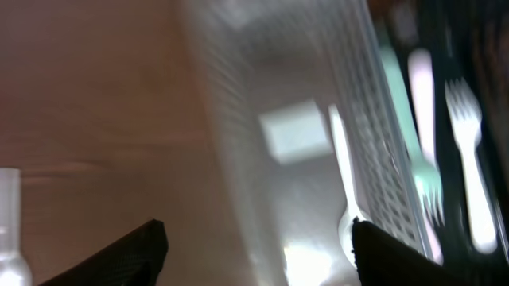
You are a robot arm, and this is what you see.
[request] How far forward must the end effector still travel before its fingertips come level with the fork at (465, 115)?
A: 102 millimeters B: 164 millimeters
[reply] B
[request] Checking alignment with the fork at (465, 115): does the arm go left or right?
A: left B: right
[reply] B
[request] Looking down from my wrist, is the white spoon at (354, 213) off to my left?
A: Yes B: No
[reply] B
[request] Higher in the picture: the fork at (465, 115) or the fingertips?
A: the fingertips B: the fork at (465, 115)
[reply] B
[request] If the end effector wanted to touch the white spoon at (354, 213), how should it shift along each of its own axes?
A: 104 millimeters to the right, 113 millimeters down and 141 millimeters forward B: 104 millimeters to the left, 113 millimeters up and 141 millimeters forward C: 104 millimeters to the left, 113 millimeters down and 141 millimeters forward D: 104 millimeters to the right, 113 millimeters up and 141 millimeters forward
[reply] A
